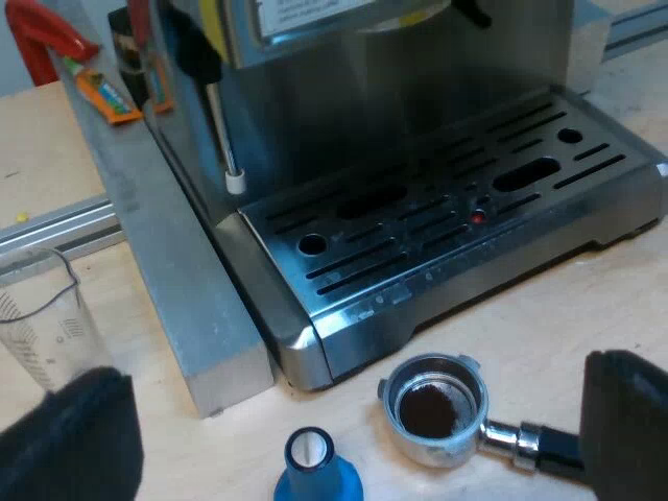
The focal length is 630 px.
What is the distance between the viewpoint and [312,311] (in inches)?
15.13

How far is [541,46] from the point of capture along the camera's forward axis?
1.629 feet

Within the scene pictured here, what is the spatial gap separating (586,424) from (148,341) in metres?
0.375

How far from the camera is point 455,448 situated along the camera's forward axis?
354 mm

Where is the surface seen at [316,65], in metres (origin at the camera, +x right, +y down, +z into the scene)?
(-0.016, -0.129, 0.406)

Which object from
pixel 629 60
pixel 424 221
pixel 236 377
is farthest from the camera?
pixel 629 60

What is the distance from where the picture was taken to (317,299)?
1.285 ft

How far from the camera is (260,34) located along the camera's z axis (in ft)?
0.810

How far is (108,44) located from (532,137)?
41.1cm

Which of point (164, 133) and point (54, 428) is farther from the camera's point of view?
point (164, 133)

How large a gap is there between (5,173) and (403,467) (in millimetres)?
444

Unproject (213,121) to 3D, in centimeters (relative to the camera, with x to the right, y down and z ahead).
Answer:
(-8.1, -9.1, 39.8)

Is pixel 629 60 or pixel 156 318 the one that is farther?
pixel 629 60

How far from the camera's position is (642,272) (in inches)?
18.37

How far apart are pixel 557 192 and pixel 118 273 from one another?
33.2cm

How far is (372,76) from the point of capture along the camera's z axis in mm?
434

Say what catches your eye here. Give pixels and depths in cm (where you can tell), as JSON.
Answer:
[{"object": "metal holder", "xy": [433, 406], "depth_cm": 38.3}, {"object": "coffee machine", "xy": [437, 209], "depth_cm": 44.2}, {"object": "clear measuring glass", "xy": [47, 325]}, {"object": "long grey metal block", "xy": [167, 271], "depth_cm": 42.0}, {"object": "blue tamper", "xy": [313, 471], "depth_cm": 30.7}, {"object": "pale wooden tabletop", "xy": [585, 302], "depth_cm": 45.1}]

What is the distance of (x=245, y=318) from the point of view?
391mm
